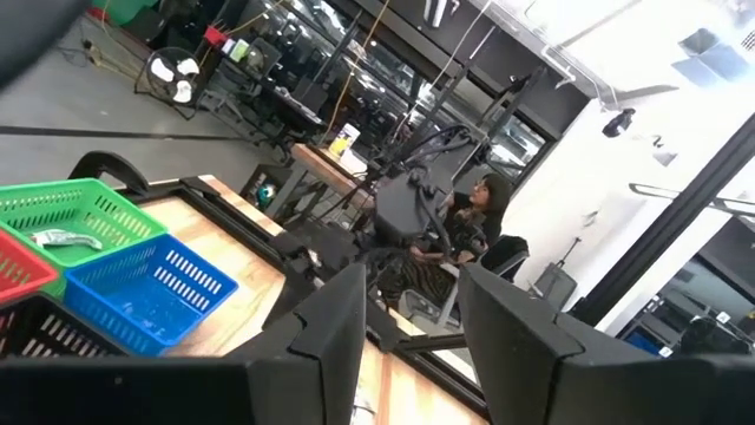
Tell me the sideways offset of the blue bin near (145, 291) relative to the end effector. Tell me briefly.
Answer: Something like 0.285 m left.
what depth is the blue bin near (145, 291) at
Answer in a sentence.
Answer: It's about 0.443 m away.
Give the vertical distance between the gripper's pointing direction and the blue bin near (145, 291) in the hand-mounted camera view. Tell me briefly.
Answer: About 0.178 m down.
